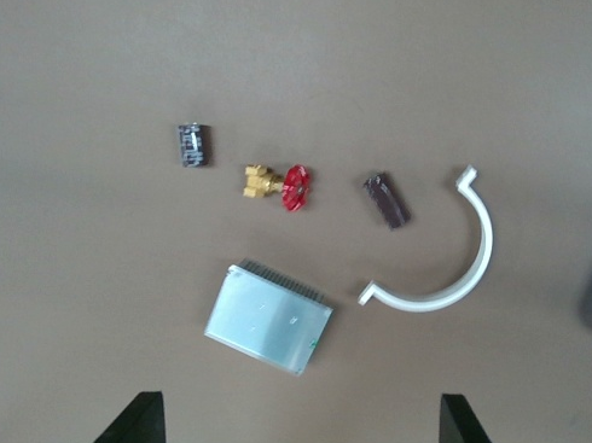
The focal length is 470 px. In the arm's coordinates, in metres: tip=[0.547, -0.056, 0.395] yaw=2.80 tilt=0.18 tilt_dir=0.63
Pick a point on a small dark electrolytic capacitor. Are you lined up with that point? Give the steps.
Small dark electrolytic capacitor: pixel (192, 146)
Where the gripper would land: (356, 215)
Error right in the image: about -0.182 m
Error up in the image: about 0.083 m
Image right, in the arm's axes = (cos(yaw), sin(yaw)) = (cos(2.80), sin(2.80)) = (-0.942, 0.335)
Image up, in the arm's axes = (-sin(yaw), cos(yaw)) = (-0.335, -0.942)
Move = error right * image right + error up * image up = -0.182 * (-0.942, 0.335) + 0.083 * (-0.335, -0.942) = (0.144, -0.139) m
Goal = tip + move = (0.547, -0.056) + (0.144, -0.139) = (0.691, -0.195) m
Length of the move = sqrt(0.144^2 + (-0.139)^2) = 0.200 m
Lined up (within 0.02 m)? 0.200 >= 0.02, so no
